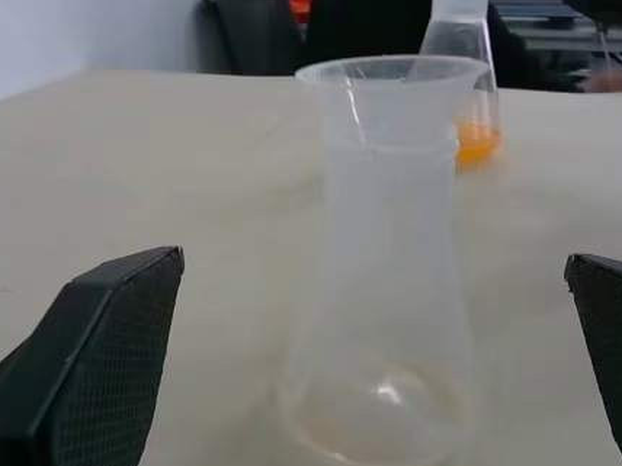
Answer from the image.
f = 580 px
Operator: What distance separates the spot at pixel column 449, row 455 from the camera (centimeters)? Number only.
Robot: 21.3
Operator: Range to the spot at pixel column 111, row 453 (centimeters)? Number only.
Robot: 7.1
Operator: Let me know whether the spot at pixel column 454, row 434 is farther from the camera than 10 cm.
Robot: yes
